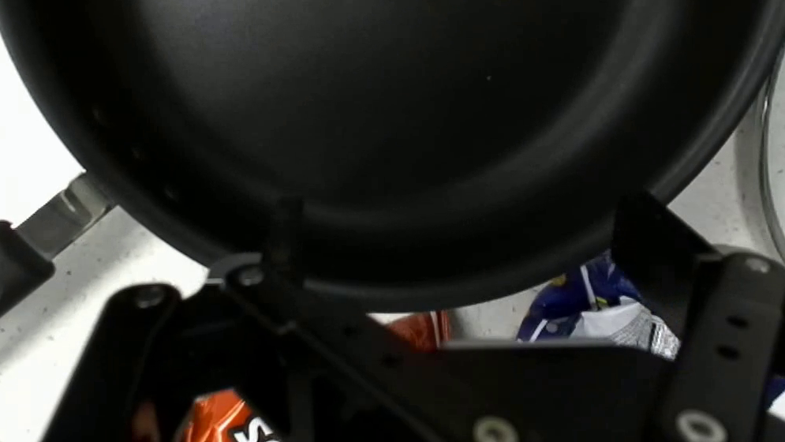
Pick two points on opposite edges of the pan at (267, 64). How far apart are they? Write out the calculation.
True span ≈ 25.9 cm
Edges: (30, 91), (756, 91)
Apparent span = 756 - 30 = 726 px
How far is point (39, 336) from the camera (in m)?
0.277
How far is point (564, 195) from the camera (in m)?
0.250
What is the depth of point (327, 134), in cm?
25.7
